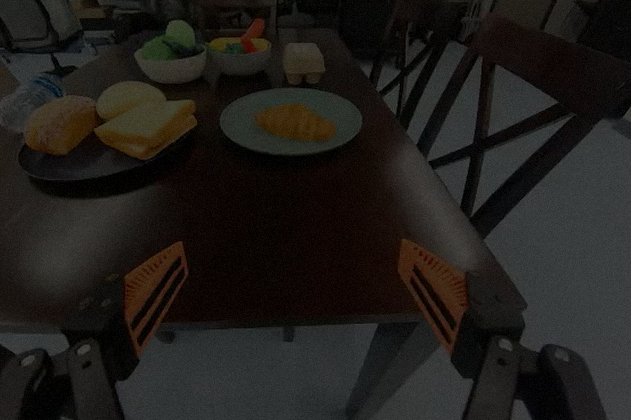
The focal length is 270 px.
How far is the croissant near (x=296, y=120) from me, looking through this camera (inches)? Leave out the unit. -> 17.3
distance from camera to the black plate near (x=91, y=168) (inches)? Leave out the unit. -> 15.4
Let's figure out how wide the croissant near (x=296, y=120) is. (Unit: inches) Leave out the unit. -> 2.3
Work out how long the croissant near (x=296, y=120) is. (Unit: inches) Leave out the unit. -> 5.2
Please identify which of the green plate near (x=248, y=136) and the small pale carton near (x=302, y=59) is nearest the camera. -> green plate
